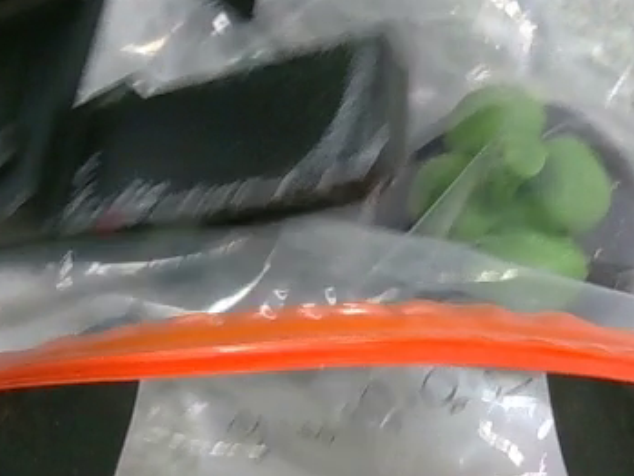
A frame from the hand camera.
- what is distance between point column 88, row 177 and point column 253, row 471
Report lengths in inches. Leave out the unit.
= 4.5
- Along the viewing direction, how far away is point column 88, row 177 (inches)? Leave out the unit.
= 4.2
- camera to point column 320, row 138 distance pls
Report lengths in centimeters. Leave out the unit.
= 8.7
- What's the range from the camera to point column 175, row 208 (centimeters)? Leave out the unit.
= 9.5
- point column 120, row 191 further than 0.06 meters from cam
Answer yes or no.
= Yes.
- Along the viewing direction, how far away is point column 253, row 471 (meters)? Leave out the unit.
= 0.194
